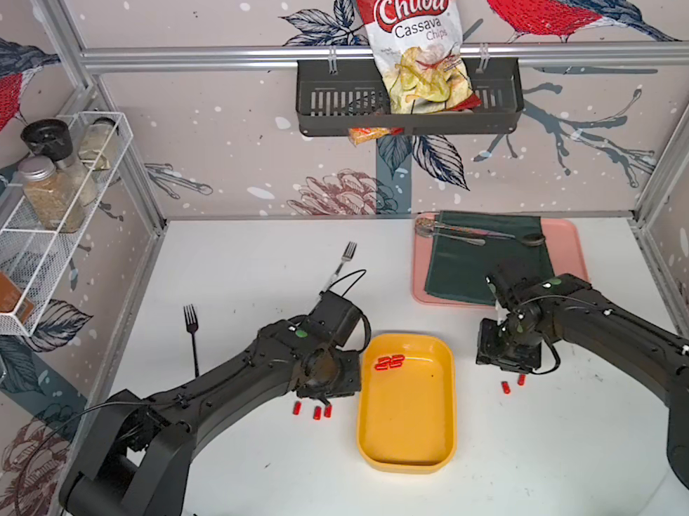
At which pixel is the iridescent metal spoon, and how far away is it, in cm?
(429, 229), 120.2 cm
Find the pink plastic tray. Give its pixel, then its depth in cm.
(565, 239), 117.9 cm
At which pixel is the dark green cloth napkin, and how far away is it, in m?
(472, 273), 1.119 m
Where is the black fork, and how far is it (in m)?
(189, 312), 1.051 m
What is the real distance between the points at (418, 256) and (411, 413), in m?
0.372
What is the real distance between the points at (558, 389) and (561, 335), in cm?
35.0
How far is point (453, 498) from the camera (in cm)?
82.7
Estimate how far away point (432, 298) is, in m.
1.079
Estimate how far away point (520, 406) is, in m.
0.932
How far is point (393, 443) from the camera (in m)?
0.880
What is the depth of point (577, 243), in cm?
117.1
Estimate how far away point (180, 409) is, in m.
0.481
